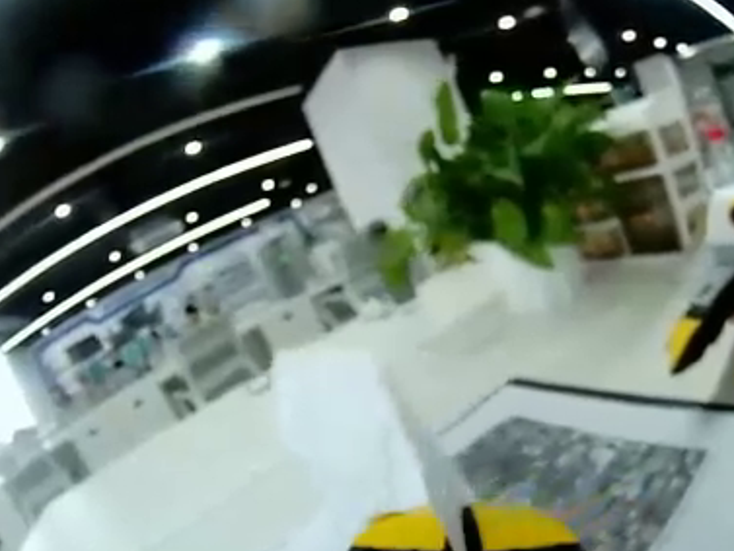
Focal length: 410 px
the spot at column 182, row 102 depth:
3.1 m
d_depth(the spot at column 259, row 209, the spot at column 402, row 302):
4.0 m
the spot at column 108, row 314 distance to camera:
4.4 m
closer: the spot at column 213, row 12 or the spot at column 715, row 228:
the spot at column 715, row 228
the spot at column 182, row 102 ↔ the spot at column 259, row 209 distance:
2.1 m
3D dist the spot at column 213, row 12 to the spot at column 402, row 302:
2.5 m
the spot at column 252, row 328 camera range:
2.6 m
